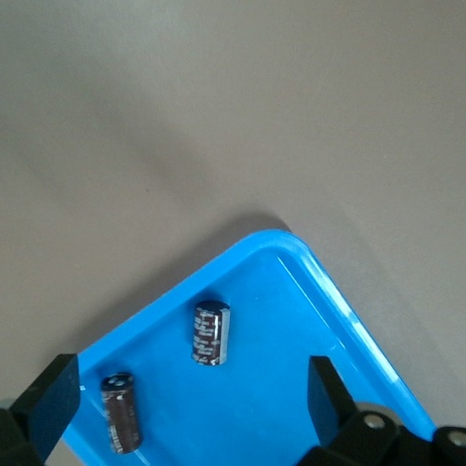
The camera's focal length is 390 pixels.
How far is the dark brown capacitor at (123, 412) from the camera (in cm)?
32.0
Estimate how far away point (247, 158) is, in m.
0.31
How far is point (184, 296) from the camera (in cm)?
30.1
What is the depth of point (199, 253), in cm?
33.0
